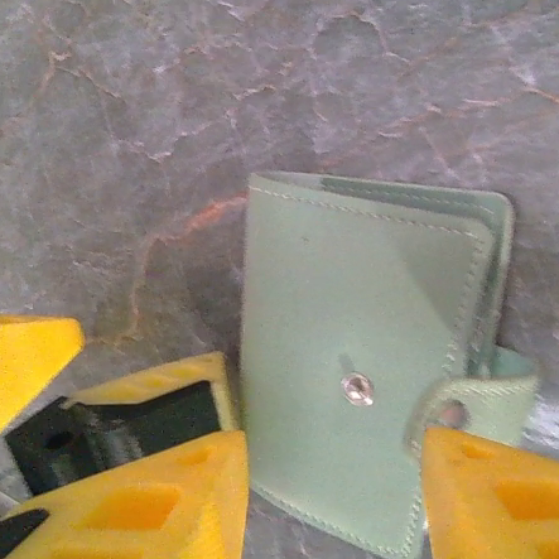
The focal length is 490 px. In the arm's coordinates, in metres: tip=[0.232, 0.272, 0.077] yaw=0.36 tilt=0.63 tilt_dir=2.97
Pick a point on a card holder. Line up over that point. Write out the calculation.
Card holder: at (364, 382)
Where the gripper would land: (429, 368)
Gap right in the image ≈ -0.019 m
Gap up in the image ≈ -0.008 m
Image right, in the arm's axes = (cos(yaw), sin(yaw)) = (cos(0.36), sin(0.36)) = (0.936, 0.352)
Image up, in the arm's axes = (-sin(yaw), cos(yaw)) = (-0.352, 0.936)
Move = gap right × image right + gap up × image up = -0.019 × (0.936, 0.352) + (-0.008) × (-0.352, 0.936) = (-0.015, -0.014) m
New position = tip + move = (0.232, 0.272) + (-0.015, -0.014) = (0.217, 0.258) m
Distance to move = √((-0.015)² + (-0.014)²) = 0.021 m
Lined up before moving (within 0.02 m)? 0.021 ≥ 0.02, so no
